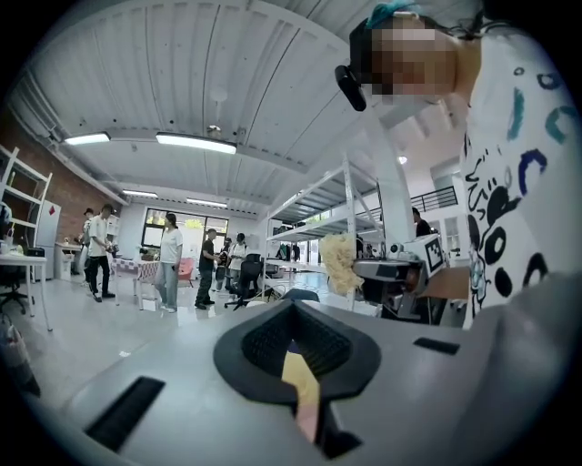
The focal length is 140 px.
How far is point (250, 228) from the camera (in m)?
5.563
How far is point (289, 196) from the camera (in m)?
3.607
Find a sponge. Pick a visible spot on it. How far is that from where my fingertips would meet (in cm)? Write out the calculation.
Where the fingertips would meet: at (298, 295), depth ≈ 11.0 cm
Sponge: at (338, 263), depth ≈ 19.1 cm
Forward = object depth - fingertip depth = 19.1 - 11.0 = 8.1 cm
Right of the fingertips ≈ 6.4 cm
Down from the fingertips ≈ -0.8 cm
Total distance = √(forward² + right² + down²) = √(8.1² + 6.4² + (-0.8)²) = 10.4 cm
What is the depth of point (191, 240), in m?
4.633
